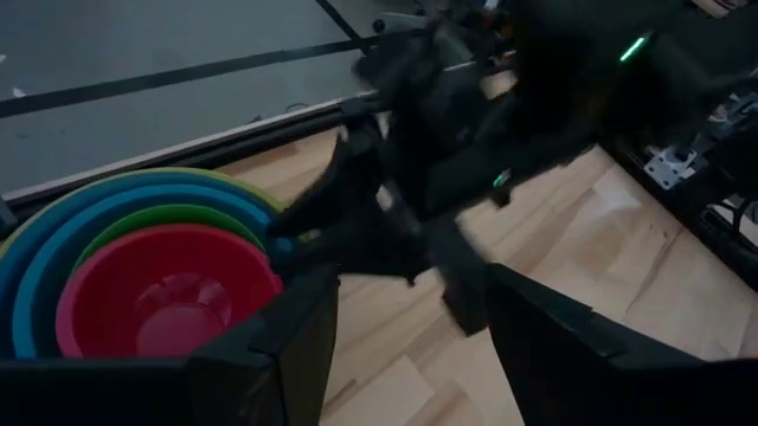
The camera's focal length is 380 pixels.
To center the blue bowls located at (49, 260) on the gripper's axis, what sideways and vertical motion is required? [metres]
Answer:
left by 0.197, then down by 0.040
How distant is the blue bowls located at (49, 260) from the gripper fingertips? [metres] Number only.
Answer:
0.222
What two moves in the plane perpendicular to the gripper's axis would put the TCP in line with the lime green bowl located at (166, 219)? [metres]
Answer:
left by 0.157, then down by 0.034
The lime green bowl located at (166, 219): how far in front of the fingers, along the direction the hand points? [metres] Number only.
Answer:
0.145
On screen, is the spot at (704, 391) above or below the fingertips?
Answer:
below
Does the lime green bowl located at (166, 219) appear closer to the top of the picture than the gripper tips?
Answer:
yes
